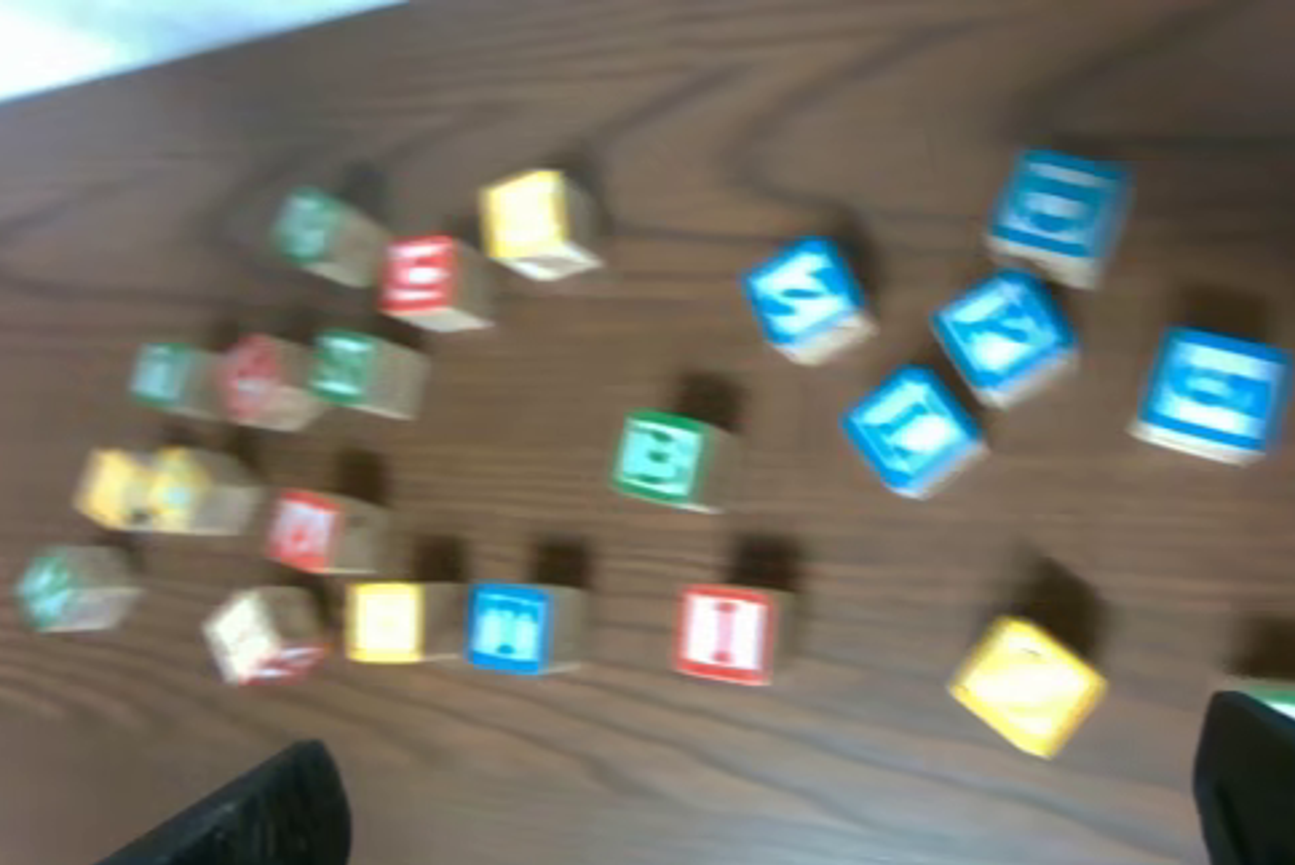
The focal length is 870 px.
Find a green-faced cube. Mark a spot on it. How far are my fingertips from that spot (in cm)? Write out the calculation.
Where the fingertips would meet: at (742, 797), depth ~ 9.5 cm
Green-faced cube: at (672, 459), depth ~ 29.9 cm
Forward = object depth - fingertip depth = 29.9 - 9.5 = 20.4 cm
Right of the fingertips ~ -2.4 cm
Down from the fingertips ~ -4.1 cm
Distance = sqrt(forward**2 + right**2 + down**2) = sqrt(20.4**2 + (-2.4)**2 + (-4.1)**2) = 20.9 cm
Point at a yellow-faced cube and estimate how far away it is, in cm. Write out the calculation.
Location: (1028, 684)
Edges: (995, 727), (1058, 647)
Size in pixels = sqrt((1058 - 995)**2 + (727 - 647)**2) = 102 px
Real size ~ 3.0 cm
Distance = focal length * real size / size in pixels = 870 * 3.0 / 102 = 25.6 cm
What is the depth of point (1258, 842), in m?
0.085
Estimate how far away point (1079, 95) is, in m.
0.294
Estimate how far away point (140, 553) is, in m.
0.431
